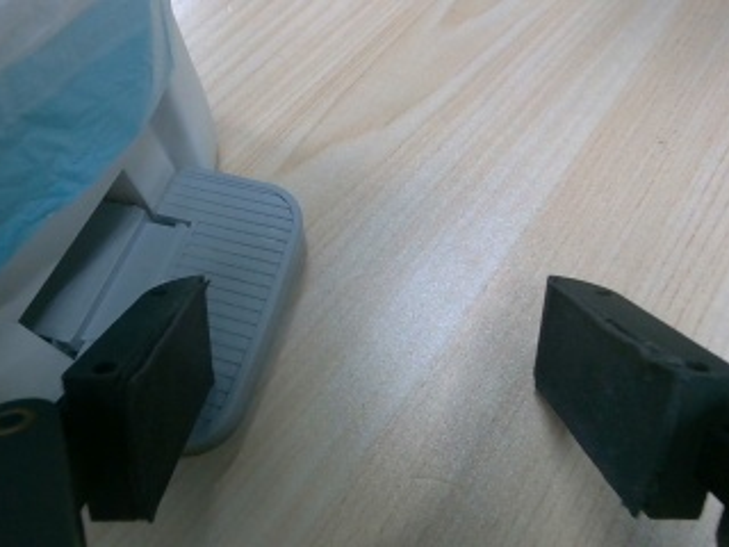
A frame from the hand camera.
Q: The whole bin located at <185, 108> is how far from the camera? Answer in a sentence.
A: I'd estimate 12.2 centimeters.
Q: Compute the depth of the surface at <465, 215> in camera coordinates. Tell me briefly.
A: Around 13.5 centimeters.
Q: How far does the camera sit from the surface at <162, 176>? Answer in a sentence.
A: It's roughly 12.5 centimeters from the lens.
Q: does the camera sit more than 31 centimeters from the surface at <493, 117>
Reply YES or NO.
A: NO
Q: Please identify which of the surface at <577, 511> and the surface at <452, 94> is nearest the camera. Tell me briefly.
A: The surface at <577, 511>, it seems.
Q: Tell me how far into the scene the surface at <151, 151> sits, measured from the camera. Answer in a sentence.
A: It's about 11.8 centimeters away.
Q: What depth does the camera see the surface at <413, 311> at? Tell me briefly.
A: Approximately 12.2 centimeters.
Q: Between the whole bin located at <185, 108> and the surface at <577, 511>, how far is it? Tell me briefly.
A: Somewhere around 12.5 centimeters.
